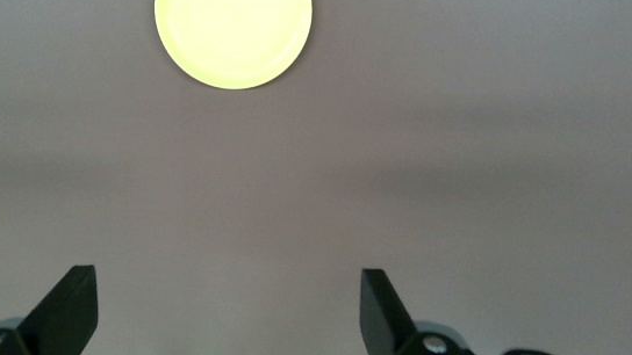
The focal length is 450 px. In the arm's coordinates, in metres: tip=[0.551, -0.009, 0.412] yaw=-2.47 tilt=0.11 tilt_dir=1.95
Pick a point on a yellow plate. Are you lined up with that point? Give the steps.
Yellow plate: pixel (234, 9)
Spot straight below the gripper: (261, 92)
Offset right in the image ~ -0.032 m
Offset up in the image ~ 0.102 m
Image right, in the arm's axes = (cos(yaw), sin(yaw)) = (cos(-2.47), sin(-2.47)) = (-0.783, -0.622)
Image up, in the arm's axes = (-sin(yaw), cos(yaw)) = (0.622, -0.783)
Move = offset right * image right + offset up * image up = -0.032 * (-0.783, -0.622) + 0.102 * (0.622, -0.783) = (0.088, -0.060) m
Goal = tip + move = (0.551, -0.009) + (0.088, -0.060) = (0.639, -0.069) m
Length of the move = sqrt(0.088**2 + (-0.060)**2) = 0.107 m
Lined up (within 0.02 m)? 0.107 >= 0.02, so no
